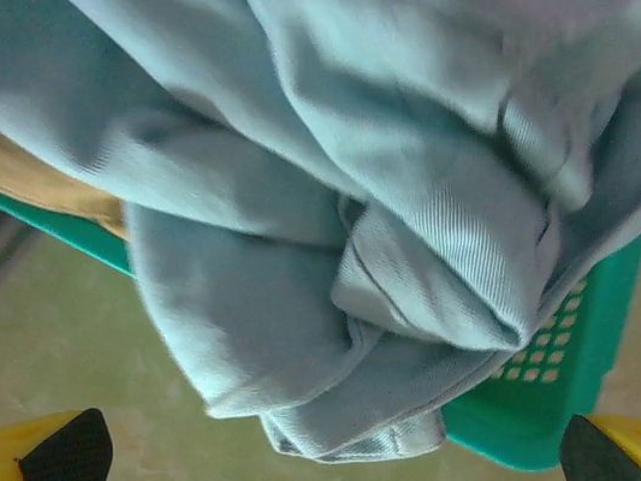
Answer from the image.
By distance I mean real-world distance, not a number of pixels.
**Question:** Determine the distance from point (159, 367) to point (372, 450). Tell me briefly.
**Answer:** approx 162 millimeters

**Question:** Need the closer of point (294, 59) and point (340, 247) to the camera. Answer in a sentence.
**Answer:** It looks like point (294, 59) is nearer.

**Question:** Is point (189, 201) in front of point (159, 367), as seen from the camera?
**Answer:** Yes.

